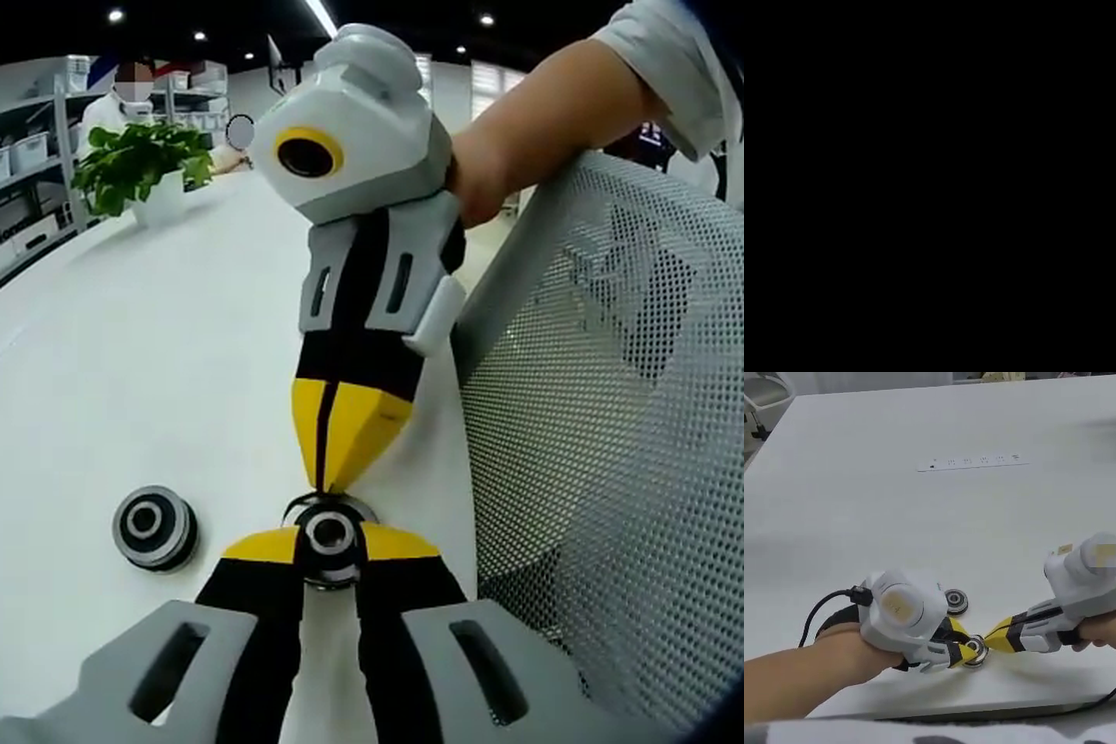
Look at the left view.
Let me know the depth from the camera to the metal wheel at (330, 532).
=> 0.124 m
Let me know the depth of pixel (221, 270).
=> 0.357 m
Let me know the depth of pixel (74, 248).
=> 0.607 m
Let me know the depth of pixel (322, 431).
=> 0.130 m
